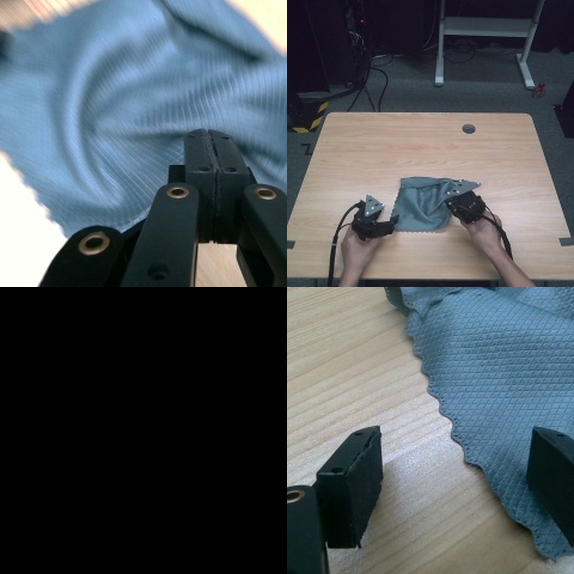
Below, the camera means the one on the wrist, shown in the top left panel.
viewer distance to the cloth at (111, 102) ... 16.5cm
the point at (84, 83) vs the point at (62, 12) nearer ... The point at (84, 83)
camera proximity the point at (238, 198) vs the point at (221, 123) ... The point at (238, 198)
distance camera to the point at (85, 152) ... 15.4cm
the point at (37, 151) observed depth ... 15.7cm
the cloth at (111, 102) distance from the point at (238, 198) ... 10.8cm
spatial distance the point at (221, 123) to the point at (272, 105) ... 3.2cm
